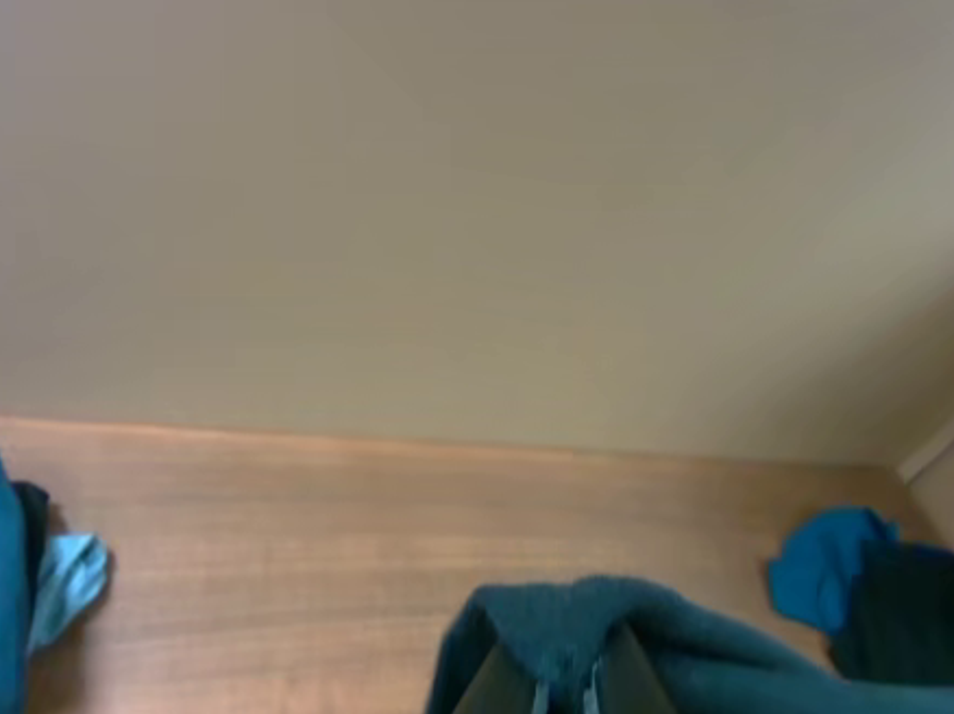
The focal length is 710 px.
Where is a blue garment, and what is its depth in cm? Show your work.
Location: (72, 580)
Edges: (65, 630), (79, 533)
Size in pixels = √((79 - 65)² + (630 - 533)²) = 98 px
Real size ≈ 7.9 cm
Depth = focal length × real size / size in pixels = 710 × 7.9 / 98 = 57.2 cm
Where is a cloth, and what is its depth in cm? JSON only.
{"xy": [937, 628], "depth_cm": 90.7}
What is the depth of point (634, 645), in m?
0.08
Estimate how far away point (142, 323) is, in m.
0.65
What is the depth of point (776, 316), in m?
0.82
